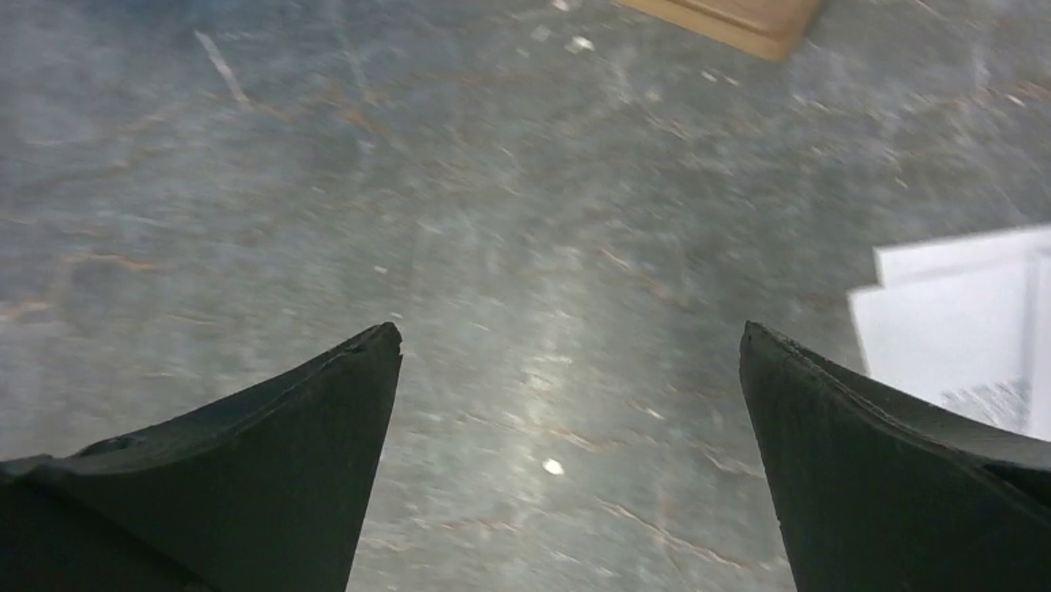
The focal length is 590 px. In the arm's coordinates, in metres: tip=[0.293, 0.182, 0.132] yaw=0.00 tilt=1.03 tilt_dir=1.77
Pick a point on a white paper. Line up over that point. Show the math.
White paper: pixel (924, 260)
Where the gripper would land: (654, 335)
Error right in the image ≈ 0.110 m
Error up in the image ≈ 0.030 m
Image right, in the arm's axes = (cos(yaw), sin(yaw)) = (cos(0.00), sin(0.00)) = (1.000, 0.000)
Image up, in the arm's axes = (-sin(yaw), cos(yaw)) = (0.000, 1.000)
Move = error right · image right + error up · image up = 0.110 · (1.000, 0.000) + 0.030 · (0.000, 1.000) = (0.110, 0.030) m
New position = tip + move = (0.293, 0.182) + (0.110, 0.030) = (0.403, 0.212) m
Distance to move = √(0.110² + 0.030²) = 0.114 m
Lined up to begin with (within 0.02 m)? 0.114 ≥ 0.02, so no
